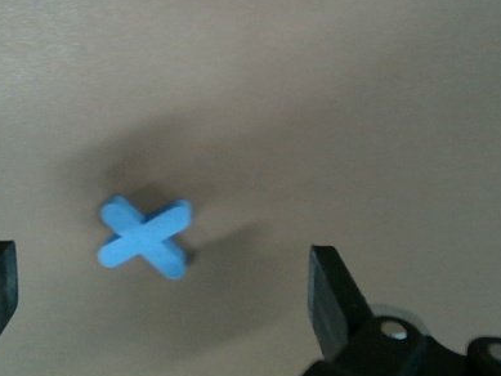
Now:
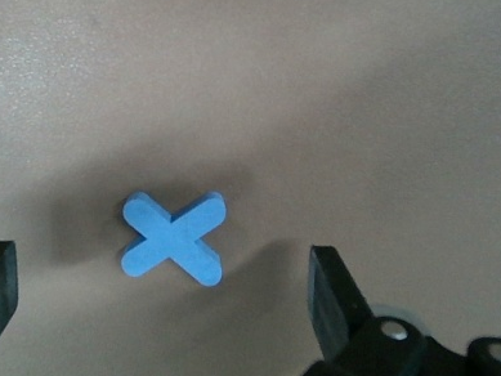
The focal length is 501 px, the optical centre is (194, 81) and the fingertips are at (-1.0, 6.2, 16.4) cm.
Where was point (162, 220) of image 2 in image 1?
[135, 222]
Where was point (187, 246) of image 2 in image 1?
[155, 245]
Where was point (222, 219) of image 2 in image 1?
[187, 224]
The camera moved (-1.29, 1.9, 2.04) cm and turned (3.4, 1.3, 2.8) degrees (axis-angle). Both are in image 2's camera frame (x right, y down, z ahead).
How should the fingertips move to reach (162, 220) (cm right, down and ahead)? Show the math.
Same point in image 1: (135, 222)
Lens distortion: small
Corrected for the turn = (135, 222) rotated by (-3.4, -1.3, -2.8) degrees = (130, 258)
Disparity in y = 258 − 220 = 38 px
Pixels from centre = 258 − 81 = 177 px
Depth = (focal length × move down − pixels from centre × move ahead) / disparity = (501 × 1.9 − 177 × 2.04) / 38 = (951.9 − 361.08) / 38 = 590.82 / 38 = 15.5 cm
Right of the camera = (x − centre x) × depth / focal length = (162 − 194) × 15.5 / 501 = -1.0 cm
Down from the camera = (y − centre y) × depth / focal length = (220 − 81) × 15.5 / 501 = 4.3 cm
Offset = (right, down, depth) − fingertips = (-1.0, 4.3, 15.5) − (-1.0, 6.2, 16.4) = (0.0, -1.9, -0.9) cm
Between the fingers? no
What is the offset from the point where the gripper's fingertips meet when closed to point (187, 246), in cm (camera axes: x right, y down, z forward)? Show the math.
Same point in image 1: (155, 245)
Lens distortion: small
Corrected for the turn = (155, 245) rotated by (-3.4, -1.3, -2.8) degrees = (152, 281)
Disparity in x = 152 − 187 = -35 px
Pixels from centre = 152 − 194 = -42 px
Depth = (focal length × move right − pixels from centre × move ahead) / disparity = (501 × (-1.29) − (-42) × 2.04) / (-35) = (-646.29 − (-85.68)) / (-35) = -560.61 / (-35) = 16.0 cm
Right of the camera = (x − centre x) × depth / focal length = (187 − 194) × 16.0 / 501 = -0.2 cm
Down from the camera = (y − centre y) × depth / focal length = (246 − 81) × 16.0 / 501 = 5.3 cm
Offset = (right, down, depth) − fingertips = (-0.2, 5.3, 16.0) − (-1.0, 6.2, 16.4) = (0.8, -0.9, -0.4) cm
Between the fingers? yes
